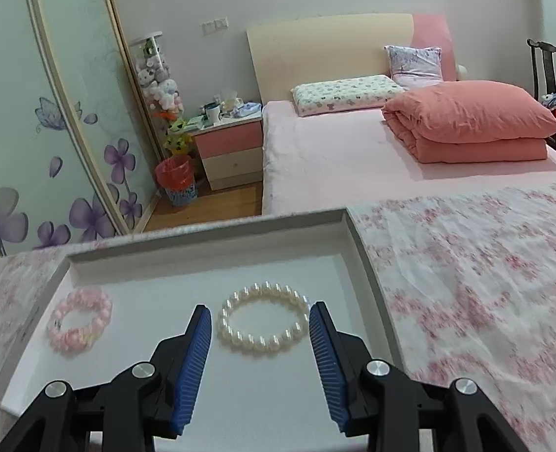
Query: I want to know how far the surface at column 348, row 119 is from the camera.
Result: about 4.8 ft
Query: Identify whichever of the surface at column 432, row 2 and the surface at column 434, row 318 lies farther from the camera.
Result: the surface at column 432, row 2
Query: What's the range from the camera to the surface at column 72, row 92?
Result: about 3.9 ft
